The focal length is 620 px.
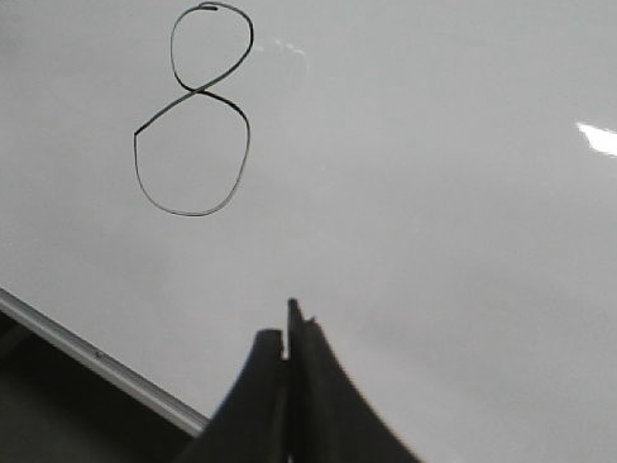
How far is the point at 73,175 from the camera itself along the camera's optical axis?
50.6cm

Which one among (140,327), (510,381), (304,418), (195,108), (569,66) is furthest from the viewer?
(140,327)

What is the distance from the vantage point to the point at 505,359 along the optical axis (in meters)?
0.366

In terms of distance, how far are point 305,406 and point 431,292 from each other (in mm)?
304

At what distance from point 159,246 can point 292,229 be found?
0.115m

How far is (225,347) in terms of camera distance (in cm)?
45.0

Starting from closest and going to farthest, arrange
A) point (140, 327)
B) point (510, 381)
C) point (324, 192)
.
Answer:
point (510, 381)
point (324, 192)
point (140, 327)

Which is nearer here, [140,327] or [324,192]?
[324,192]

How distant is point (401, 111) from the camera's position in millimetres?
384

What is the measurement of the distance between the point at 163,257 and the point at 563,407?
0.935 feet

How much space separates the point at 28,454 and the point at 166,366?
86.6 centimetres

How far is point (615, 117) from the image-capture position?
334 millimetres

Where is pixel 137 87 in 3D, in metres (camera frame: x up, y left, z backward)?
(0.111, 0.132, -0.471)

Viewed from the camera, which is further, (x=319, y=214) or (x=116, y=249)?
(x=116, y=249)

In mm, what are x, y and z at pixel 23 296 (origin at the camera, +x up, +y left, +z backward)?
(-57, 250, -541)

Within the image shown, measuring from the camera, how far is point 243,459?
0.074 m

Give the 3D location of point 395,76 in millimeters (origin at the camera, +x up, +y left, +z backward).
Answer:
(96, -53, -384)

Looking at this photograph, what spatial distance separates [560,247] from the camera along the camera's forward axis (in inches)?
13.75

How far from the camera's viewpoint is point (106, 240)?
49.4 cm

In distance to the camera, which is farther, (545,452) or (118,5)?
(118,5)

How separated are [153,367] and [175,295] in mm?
61

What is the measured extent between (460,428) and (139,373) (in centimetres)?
24.6

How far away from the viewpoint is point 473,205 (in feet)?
1.207
